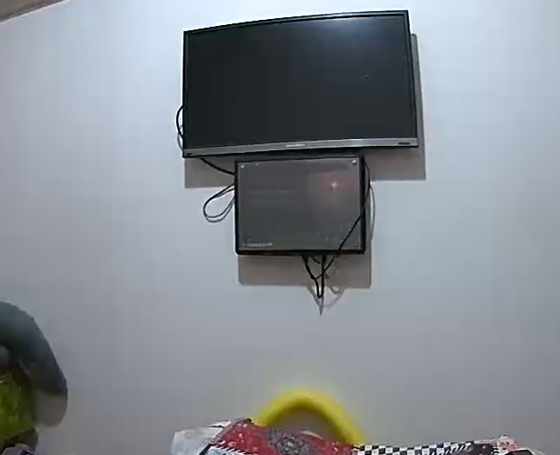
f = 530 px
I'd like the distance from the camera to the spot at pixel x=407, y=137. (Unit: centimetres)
154
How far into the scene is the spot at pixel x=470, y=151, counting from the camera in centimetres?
156
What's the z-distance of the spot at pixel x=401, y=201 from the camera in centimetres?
159
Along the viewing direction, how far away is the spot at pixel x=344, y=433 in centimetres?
157
